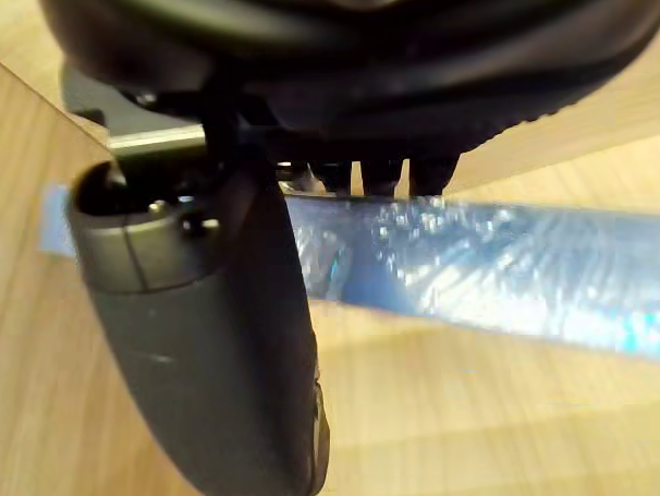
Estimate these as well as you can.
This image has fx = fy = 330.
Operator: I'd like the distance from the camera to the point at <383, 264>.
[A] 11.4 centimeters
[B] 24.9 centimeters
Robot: A
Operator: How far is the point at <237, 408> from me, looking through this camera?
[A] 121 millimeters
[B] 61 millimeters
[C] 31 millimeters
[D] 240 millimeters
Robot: B
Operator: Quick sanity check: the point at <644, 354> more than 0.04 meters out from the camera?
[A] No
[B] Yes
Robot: B
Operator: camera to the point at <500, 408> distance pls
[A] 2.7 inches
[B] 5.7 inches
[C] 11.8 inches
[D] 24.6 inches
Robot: C
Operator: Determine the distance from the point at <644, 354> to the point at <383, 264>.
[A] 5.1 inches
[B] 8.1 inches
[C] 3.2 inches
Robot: C
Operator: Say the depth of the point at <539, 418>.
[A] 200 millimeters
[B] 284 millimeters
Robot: B
